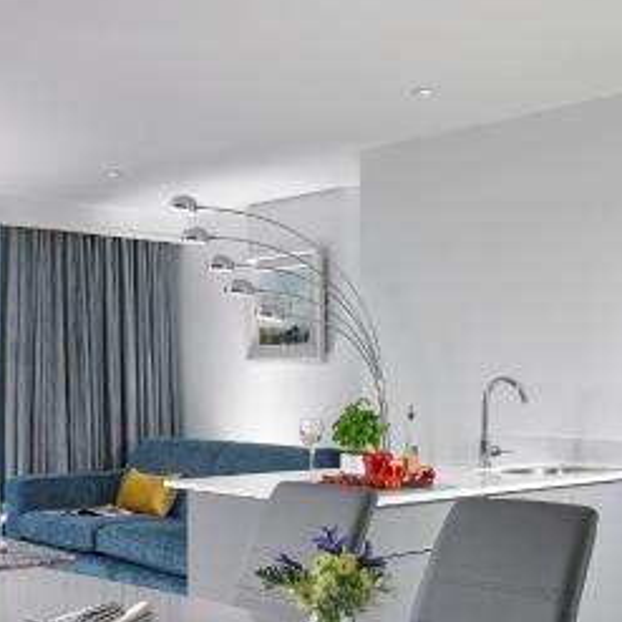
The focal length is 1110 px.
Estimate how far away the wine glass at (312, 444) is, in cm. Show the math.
Edges: (312, 418), (309, 470)
Actual span ≈ 21.1 cm
Apparent span = √((312 - 309)² + (470 - 418)²) = 52 px
Distance from the camera = focal length × actual span / apparent span = 1110 × 21.1 / 52 = 450.4 cm
